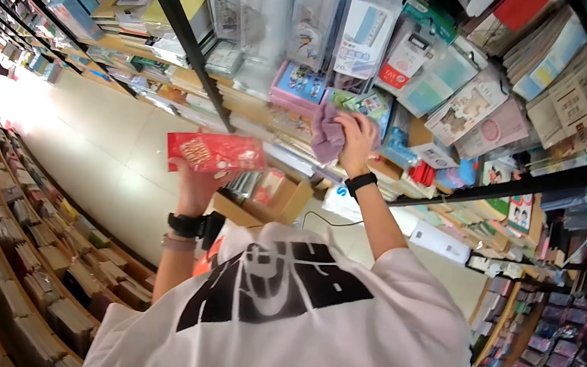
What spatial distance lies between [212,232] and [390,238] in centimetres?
33.4

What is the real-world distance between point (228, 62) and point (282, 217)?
808 millimetres

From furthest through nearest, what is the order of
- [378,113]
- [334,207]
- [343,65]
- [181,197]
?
[334,207], [378,113], [343,65], [181,197]

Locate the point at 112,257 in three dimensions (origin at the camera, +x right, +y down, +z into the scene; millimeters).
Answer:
(-1050, 442, 1029)

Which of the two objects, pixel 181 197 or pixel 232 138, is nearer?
pixel 181 197

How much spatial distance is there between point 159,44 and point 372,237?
80.3 centimetres

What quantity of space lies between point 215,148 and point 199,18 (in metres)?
0.40

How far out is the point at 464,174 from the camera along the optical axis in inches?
21.47

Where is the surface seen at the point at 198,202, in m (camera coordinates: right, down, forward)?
(-0.163, 0.033, 0.383)

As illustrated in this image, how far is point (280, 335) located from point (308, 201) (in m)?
1.19

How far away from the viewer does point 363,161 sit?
481 mm

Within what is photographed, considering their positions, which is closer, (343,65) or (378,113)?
(343,65)

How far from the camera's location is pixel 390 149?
59.9 cm

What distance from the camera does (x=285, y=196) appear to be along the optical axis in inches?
50.34

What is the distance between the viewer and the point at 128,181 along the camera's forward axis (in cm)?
132.7

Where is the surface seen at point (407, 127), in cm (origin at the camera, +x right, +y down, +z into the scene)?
(32.7, -15.8, 60.1)

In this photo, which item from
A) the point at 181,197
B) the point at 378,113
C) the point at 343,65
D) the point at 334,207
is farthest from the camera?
the point at 334,207

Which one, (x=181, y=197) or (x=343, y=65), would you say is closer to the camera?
(x=181, y=197)

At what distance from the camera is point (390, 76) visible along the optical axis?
1.333 ft

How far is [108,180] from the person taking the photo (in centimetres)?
131.2

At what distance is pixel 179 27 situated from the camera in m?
0.41

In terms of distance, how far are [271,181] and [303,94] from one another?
0.74 meters

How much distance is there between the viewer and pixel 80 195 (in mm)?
1317
